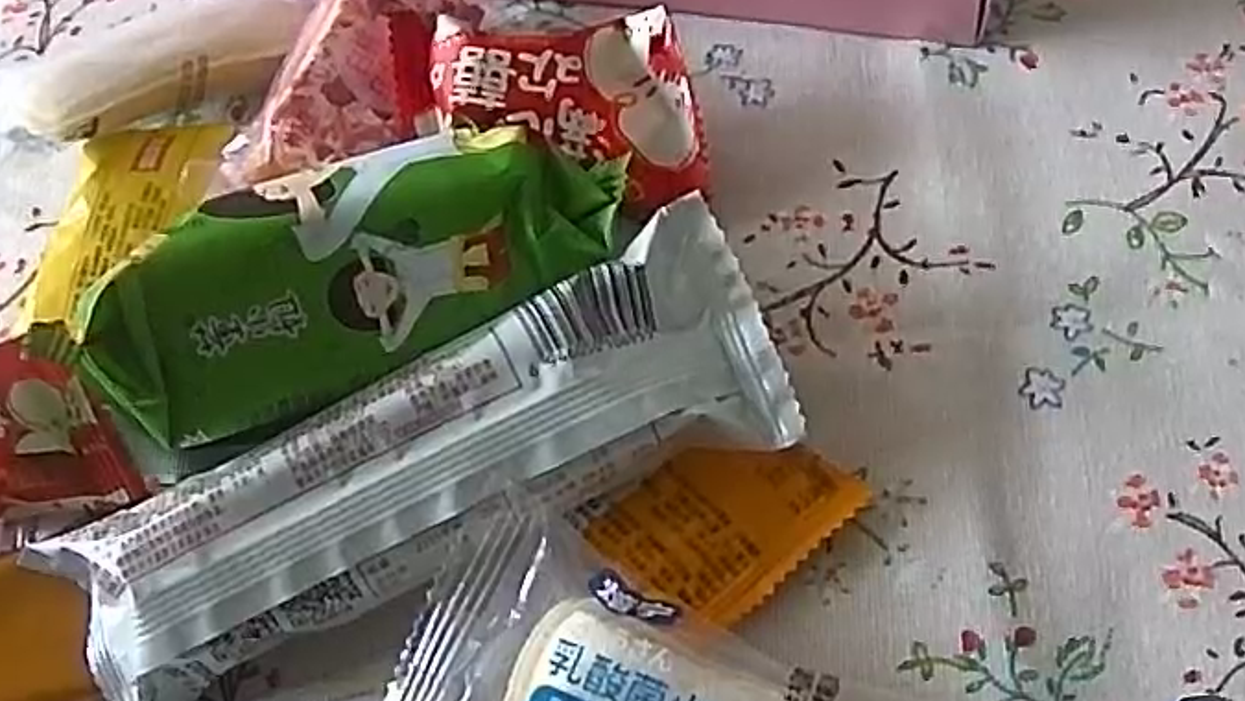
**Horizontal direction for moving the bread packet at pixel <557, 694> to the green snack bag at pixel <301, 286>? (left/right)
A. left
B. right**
A.

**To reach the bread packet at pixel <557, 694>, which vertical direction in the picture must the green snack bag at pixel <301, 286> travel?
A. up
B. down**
B.

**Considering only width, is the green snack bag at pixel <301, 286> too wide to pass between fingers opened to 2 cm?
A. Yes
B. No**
A.

